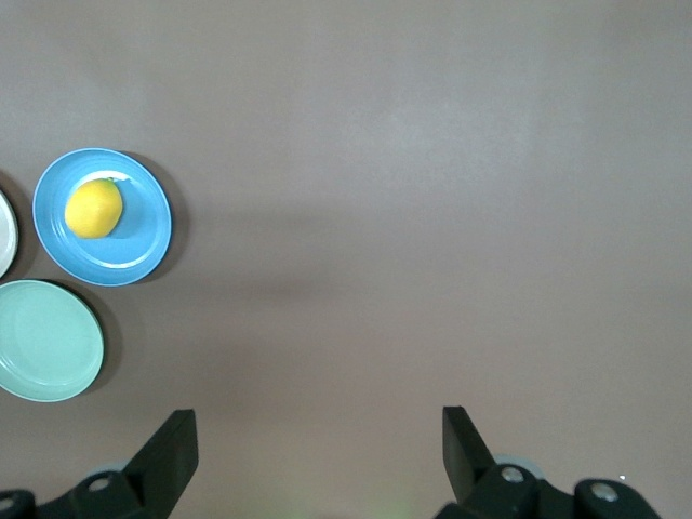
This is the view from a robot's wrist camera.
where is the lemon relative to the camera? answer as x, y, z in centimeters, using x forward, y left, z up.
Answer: (55.6, 34.2, 7.1)
